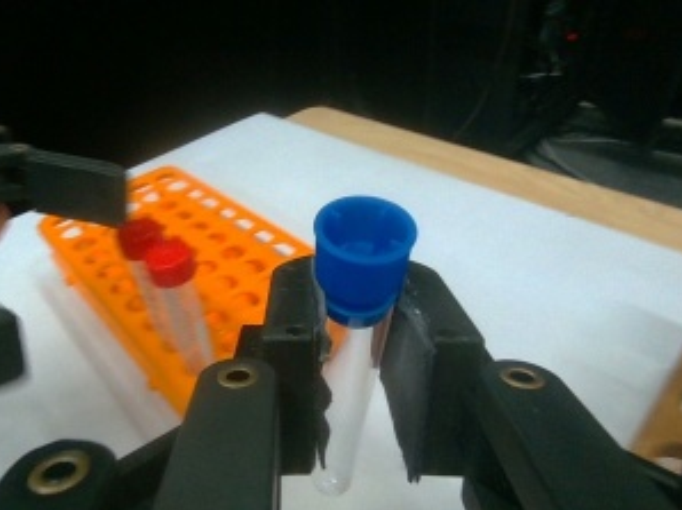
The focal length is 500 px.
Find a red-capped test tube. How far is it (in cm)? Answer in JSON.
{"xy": [179, 312], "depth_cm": 21.7}
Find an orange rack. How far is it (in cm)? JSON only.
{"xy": [243, 245], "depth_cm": 33.1}
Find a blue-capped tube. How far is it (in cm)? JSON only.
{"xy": [365, 225], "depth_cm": 7.4}
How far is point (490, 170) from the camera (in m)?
0.513
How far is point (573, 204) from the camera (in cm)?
45.1
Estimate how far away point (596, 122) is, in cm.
188.5
